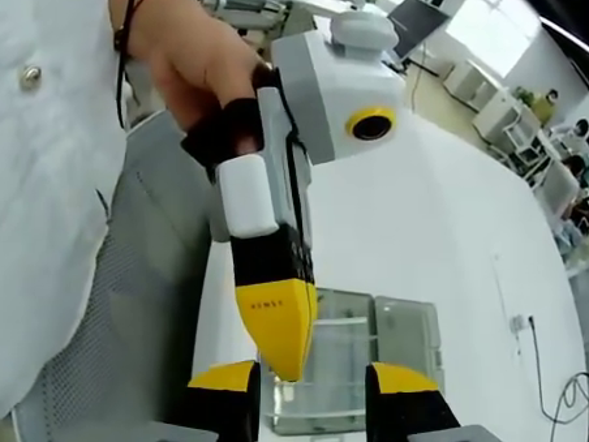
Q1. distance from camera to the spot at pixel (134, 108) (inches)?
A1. 34.2 in from the camera.

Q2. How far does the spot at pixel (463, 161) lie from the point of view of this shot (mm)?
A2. I'd say 732 mm.

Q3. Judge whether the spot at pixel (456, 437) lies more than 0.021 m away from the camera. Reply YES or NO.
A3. YES

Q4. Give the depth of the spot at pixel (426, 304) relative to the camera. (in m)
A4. It's roughly 0.350 m from the lens.

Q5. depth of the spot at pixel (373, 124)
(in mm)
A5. Depth: 141 mm.

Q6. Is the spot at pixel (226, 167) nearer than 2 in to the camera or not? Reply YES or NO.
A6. NO

